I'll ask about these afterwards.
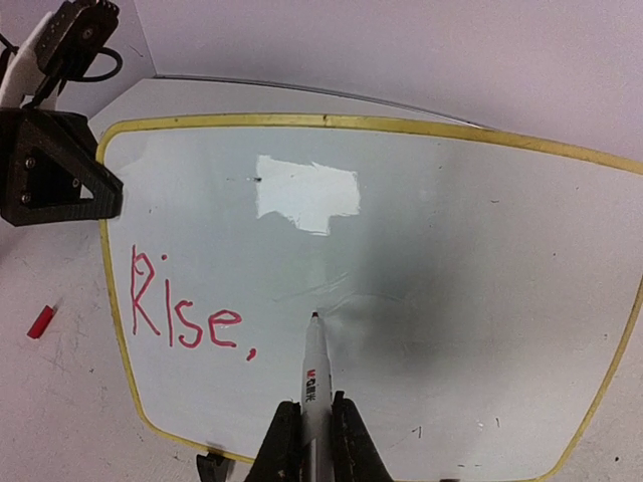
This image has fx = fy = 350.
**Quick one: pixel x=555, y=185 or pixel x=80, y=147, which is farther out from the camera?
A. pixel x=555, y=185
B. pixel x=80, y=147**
B.

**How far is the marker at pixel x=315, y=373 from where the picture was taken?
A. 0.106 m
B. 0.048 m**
A.

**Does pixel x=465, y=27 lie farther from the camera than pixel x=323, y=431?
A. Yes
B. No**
A.

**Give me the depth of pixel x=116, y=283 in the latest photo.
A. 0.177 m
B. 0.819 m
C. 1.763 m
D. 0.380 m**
A.

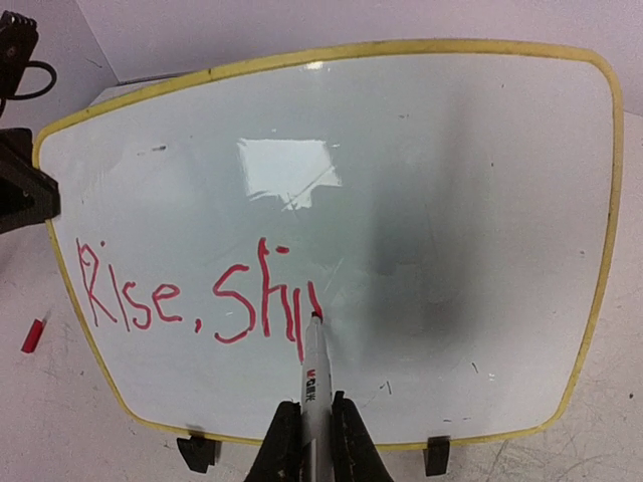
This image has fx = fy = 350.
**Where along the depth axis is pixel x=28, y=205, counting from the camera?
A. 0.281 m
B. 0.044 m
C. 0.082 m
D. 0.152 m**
D.

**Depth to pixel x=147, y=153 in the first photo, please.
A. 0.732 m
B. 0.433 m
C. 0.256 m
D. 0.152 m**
D.

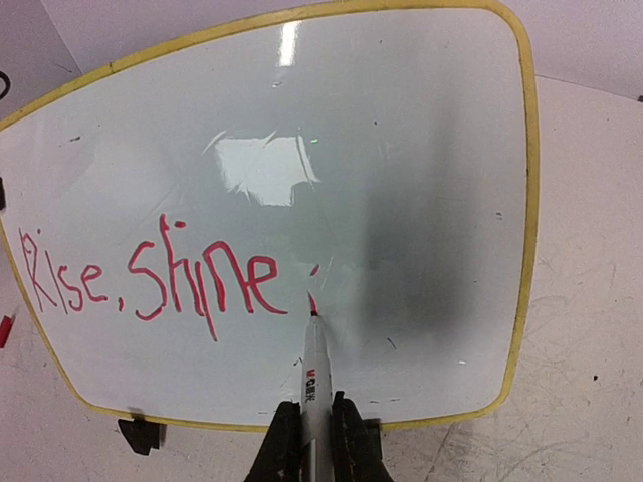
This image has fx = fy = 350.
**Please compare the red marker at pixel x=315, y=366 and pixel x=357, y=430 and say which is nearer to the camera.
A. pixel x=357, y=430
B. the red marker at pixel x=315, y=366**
A.

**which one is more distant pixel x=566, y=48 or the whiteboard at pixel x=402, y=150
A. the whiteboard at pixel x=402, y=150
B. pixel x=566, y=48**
B.

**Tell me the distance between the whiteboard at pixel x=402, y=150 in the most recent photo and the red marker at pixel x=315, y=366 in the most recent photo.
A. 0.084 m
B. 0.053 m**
A.

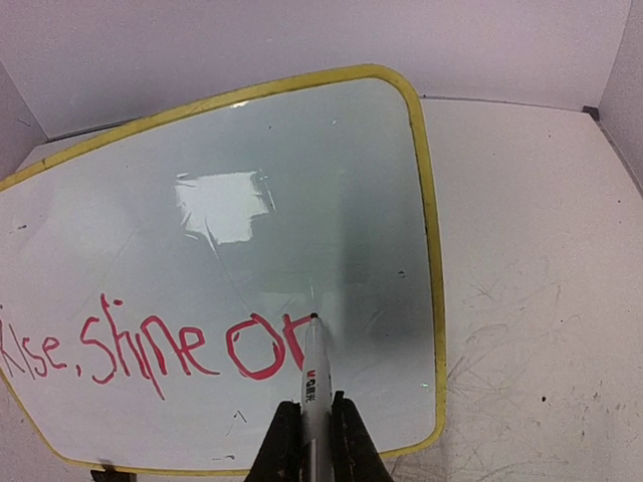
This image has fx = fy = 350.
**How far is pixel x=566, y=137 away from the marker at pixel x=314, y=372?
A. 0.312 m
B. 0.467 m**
B.

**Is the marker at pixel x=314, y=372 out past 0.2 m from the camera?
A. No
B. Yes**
A.

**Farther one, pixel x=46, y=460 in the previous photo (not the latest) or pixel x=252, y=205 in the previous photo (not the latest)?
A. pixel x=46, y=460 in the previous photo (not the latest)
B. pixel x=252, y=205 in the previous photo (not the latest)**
A.

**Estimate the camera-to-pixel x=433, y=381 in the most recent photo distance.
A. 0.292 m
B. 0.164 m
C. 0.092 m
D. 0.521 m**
B.

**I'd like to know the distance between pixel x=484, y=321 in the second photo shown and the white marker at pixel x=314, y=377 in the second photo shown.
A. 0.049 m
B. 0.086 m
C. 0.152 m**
B.

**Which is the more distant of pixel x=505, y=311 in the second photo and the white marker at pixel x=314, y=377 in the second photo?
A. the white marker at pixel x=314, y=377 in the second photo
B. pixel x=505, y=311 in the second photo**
B.

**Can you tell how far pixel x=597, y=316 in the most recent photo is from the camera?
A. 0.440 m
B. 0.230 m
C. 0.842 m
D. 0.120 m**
B.

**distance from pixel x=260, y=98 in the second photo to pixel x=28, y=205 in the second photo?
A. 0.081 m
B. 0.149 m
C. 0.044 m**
B.

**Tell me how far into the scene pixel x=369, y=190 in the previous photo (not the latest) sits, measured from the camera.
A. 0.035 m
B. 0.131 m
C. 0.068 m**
B.

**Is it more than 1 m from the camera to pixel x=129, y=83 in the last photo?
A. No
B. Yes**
A.

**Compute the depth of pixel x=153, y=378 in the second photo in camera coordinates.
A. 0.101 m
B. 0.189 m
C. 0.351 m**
B.

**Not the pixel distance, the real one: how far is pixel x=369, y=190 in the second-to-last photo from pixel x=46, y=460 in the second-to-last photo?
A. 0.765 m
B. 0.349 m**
B.

